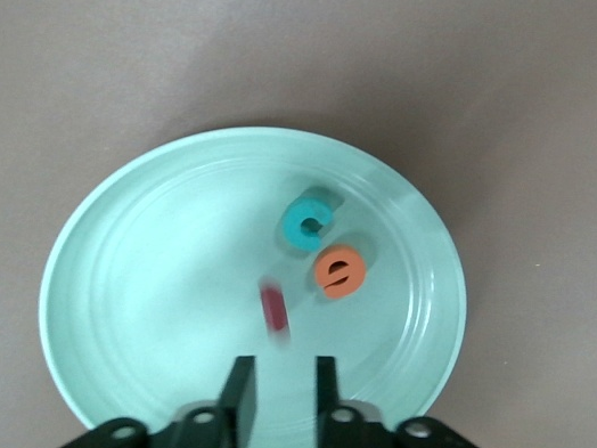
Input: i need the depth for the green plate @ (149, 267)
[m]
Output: 0.210 metres
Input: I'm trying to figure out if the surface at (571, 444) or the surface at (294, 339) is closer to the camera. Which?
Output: the surface at (294, 339)
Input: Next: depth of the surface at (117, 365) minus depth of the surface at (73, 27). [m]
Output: 0.040 metres
